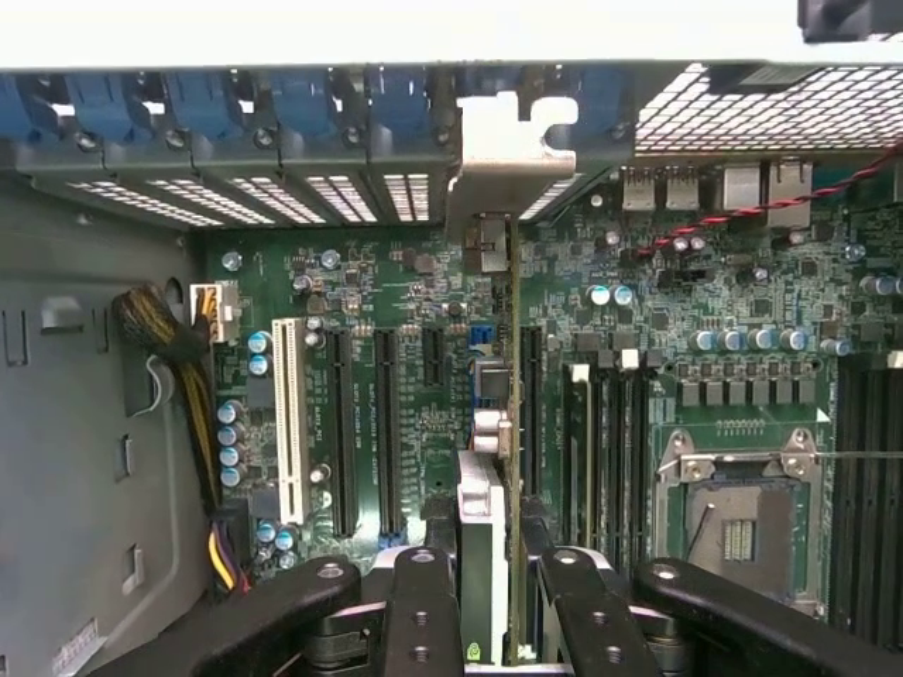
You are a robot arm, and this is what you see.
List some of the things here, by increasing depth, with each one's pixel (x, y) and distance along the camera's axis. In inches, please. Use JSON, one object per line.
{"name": "black power cable bundle", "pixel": [143, 313], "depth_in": 6.7}
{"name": "red twisted wire", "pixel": [871, 169], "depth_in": 8.8}
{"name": "green computer motherboard", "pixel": [677, 404], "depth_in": 9.7}

